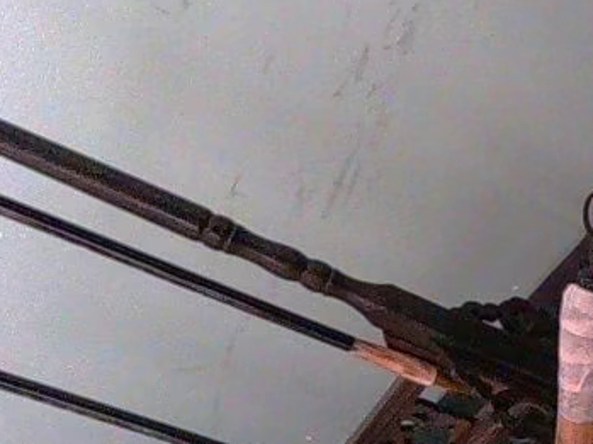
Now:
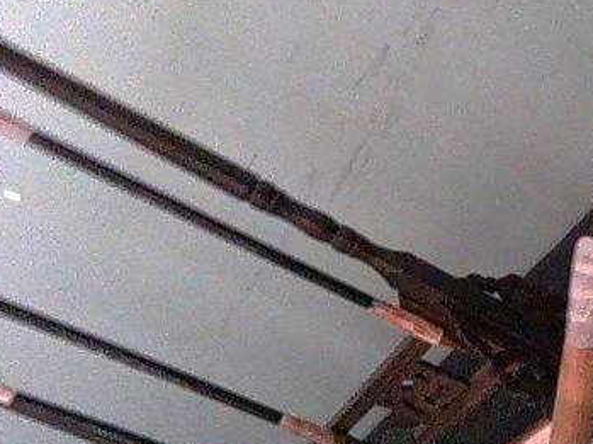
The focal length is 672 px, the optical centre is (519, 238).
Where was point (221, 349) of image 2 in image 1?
[226, 377]
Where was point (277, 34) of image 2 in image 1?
[246, 45]
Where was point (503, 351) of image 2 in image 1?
[506, 390]
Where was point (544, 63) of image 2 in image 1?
[540, 56]
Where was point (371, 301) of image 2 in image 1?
[352, 343]
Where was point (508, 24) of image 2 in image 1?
[497, 15]
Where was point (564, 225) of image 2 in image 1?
[576, 230]
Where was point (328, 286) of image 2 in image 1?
[303, 329]
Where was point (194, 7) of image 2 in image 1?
[153, 22]
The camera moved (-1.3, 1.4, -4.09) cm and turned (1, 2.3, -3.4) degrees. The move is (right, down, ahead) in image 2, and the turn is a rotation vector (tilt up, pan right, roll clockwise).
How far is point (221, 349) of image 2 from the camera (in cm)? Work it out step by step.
In image 1: (226, 377)
Lens distortion: small
Corrected for the turn = (226, 377) rotated by (-1, -2.3, 3.4) degrees = (184, 373)
Disparity in x = 184 - 221 = -37 px
Pixels from centre = 184 - 519 = -335 px
Depth = (focal length * move right - pixels from centre * move ahead) / disparity = (672 * (-1.3) - (-335) * (-4.09)) / (-37) = (-873.6 - 1370.15) / (-37) = -2243.75 / (-37) = 60.6 cm
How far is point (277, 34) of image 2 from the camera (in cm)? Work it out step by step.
In image 1: (246, 45)
Lens distortion: small
Corrected for the turn = (246, 45) rotated by (-1, -2.3, 3.4) degrees = (227, 38)
Disparity in x = 227 - 277 = -50 px
Pixels from centre = 227 - 519 = -292 px
Depth = (focal length * move right - pixels from centre * move ahead) / disparity = (672 * (-1.3) - (-292) * (-4.09)) / (-50) = (-873.6 - 1194.28) / (-50) = -2067.88 / (-50) = 41.4 cm
